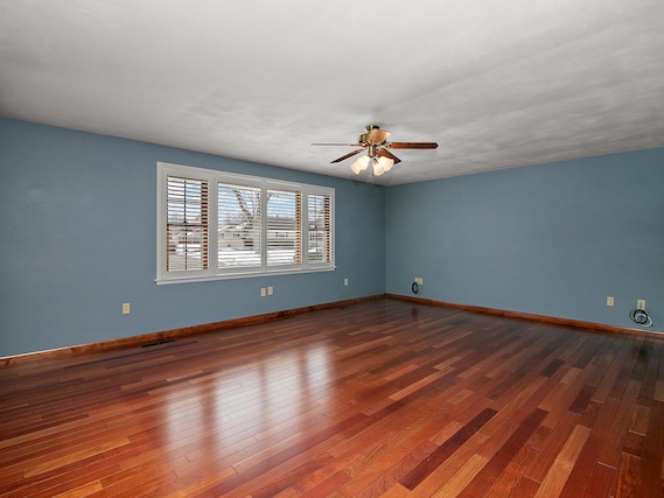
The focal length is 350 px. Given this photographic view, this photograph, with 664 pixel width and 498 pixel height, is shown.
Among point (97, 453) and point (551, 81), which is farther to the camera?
point (551, 81)

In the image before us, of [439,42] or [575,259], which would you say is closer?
[439,42]

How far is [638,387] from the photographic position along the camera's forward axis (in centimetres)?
291

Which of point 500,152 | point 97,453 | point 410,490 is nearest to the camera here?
point 410,490

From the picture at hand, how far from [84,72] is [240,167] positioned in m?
2.65

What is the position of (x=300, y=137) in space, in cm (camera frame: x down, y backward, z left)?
(-126, -396, 35)

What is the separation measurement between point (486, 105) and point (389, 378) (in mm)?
2528

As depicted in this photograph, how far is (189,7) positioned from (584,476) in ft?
10.4

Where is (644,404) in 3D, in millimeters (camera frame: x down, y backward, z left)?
(1158, -2613, -2334)

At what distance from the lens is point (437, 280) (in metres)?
6.60

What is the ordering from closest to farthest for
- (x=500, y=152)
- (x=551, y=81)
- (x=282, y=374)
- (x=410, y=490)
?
(x=410, y=490) → (x=551, y=81) → (x=282, y=374) → (x=500, y=152)

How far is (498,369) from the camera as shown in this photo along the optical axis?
10.9ft

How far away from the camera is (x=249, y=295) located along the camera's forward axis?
206 inches

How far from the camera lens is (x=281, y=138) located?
13.2 ft

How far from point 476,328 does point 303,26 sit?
430 centimetres

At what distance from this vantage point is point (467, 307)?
20.2 feet

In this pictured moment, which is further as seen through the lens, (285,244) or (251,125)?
(285,244)

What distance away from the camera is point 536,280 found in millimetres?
5401

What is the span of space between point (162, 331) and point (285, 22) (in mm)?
3841

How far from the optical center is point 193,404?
2.63 m

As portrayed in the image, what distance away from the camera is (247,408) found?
256 centimetres

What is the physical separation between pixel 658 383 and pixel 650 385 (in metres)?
0.12

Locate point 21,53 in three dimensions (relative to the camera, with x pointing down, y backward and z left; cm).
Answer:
(-124, -223, 196)
